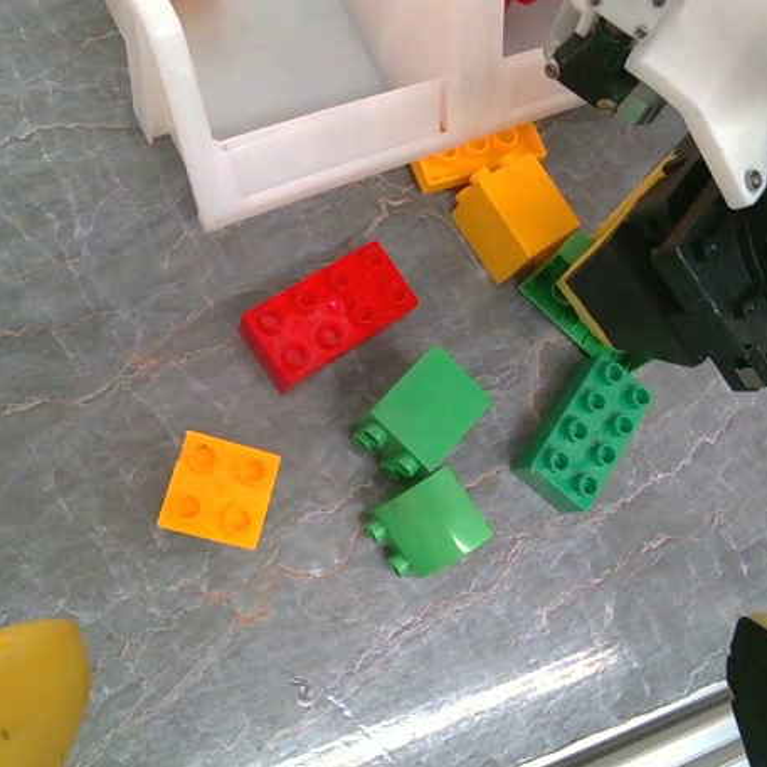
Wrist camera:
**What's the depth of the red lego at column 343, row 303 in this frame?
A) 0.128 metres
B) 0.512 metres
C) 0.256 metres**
C

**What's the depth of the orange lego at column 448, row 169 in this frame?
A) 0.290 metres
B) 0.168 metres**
A

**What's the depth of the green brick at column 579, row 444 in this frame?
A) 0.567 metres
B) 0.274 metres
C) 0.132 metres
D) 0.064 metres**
B

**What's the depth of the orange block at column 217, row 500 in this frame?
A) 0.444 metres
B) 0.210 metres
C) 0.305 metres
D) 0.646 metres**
B

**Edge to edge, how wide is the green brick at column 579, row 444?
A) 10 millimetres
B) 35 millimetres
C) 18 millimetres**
B

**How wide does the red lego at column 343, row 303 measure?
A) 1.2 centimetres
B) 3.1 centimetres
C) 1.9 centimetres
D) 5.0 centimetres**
B

